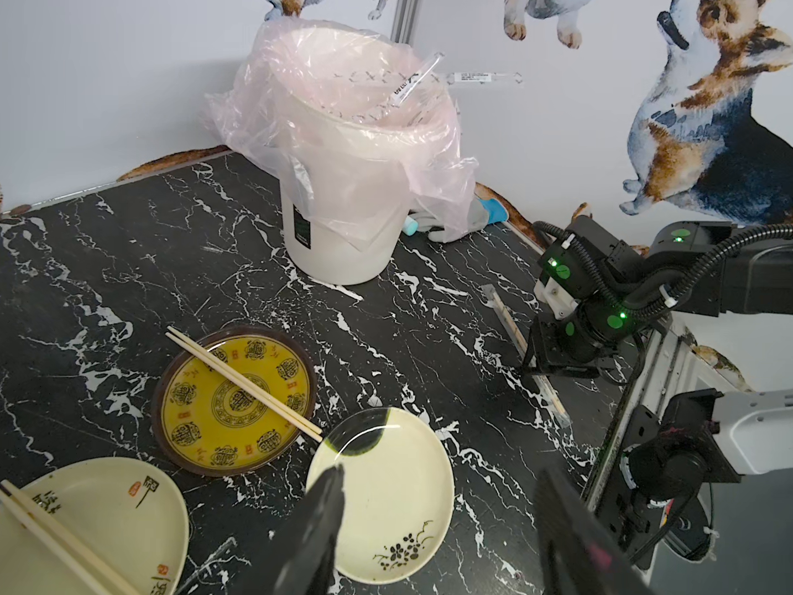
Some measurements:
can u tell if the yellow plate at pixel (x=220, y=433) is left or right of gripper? left
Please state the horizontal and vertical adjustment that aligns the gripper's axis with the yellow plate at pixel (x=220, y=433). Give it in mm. 218 left, 204 down
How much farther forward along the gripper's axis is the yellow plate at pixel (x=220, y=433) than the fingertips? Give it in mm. 198
